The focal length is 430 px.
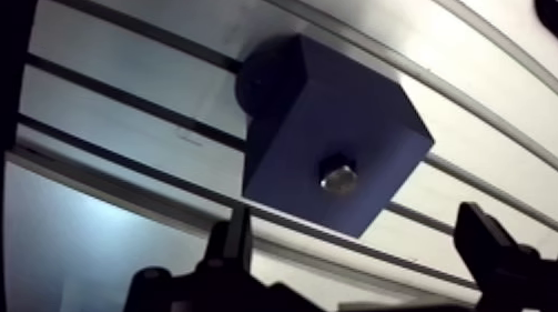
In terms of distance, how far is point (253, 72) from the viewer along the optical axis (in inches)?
9.77

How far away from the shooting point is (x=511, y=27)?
0.241 m

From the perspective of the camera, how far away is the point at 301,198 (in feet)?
0.733

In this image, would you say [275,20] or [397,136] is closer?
[397,136]

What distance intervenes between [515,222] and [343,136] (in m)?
0.236

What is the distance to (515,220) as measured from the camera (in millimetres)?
336

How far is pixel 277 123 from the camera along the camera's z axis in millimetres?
207

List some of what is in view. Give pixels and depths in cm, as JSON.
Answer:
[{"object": "blue block", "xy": [306, 120], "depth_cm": 19.9}]

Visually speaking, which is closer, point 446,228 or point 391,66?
point 391,66

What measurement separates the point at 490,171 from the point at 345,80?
16.9cm

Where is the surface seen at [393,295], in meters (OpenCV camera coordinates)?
(0.107, 0.131, 0.374)

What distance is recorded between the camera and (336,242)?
0.347 m

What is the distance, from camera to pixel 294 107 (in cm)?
19.5

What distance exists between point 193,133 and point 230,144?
0.026 m

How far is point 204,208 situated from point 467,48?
22.1 centimetres

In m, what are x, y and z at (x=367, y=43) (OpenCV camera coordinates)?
(0.055, -0.070, 0.256)

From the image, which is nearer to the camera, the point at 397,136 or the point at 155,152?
the point at 397,136

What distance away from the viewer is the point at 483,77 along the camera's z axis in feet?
0.856
